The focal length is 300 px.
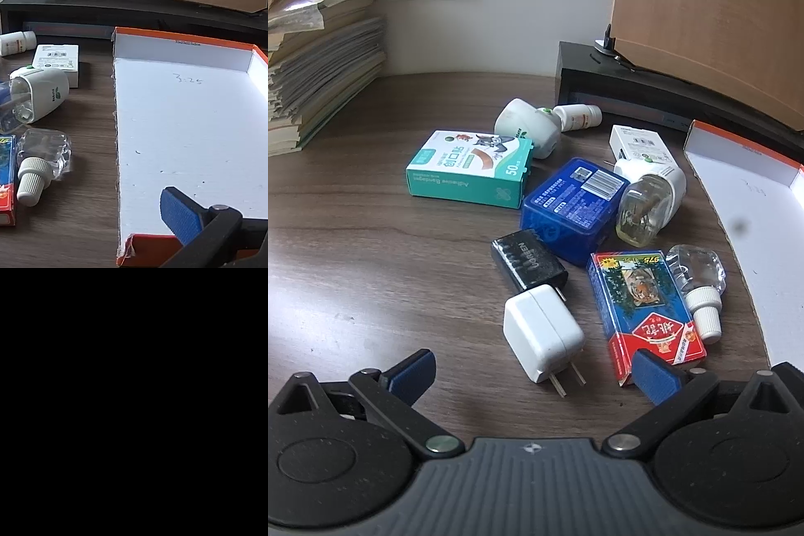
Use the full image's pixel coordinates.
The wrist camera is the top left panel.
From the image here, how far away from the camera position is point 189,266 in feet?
0.21

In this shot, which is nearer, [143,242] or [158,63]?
[143,242]

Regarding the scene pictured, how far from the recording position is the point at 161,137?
1.042 ft

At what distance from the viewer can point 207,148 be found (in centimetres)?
31.5

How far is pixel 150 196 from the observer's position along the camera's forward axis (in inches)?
10.08

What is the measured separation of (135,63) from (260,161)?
0.746 ft

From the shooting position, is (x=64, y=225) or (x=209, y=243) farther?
(x=64, y=225)

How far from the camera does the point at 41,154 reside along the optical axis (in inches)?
9.43

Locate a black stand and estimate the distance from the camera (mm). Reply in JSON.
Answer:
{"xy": [138, 11], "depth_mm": 417}

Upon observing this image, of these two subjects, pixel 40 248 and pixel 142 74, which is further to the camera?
pixel 142 74

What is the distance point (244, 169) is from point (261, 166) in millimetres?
24

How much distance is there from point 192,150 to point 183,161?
2.1cm

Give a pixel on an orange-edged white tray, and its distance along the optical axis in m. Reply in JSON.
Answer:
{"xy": [219, 128], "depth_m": 0.344}

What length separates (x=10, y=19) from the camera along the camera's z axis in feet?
1.35

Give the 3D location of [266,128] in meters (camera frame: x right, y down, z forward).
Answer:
(0.170, -0.005, 0.360)

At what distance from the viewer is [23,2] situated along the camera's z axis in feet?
1.31

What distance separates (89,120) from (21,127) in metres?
0.07

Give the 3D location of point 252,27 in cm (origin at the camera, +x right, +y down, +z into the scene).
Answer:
(19.7, -16.6, 44.1)

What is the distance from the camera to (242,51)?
45.4 cm
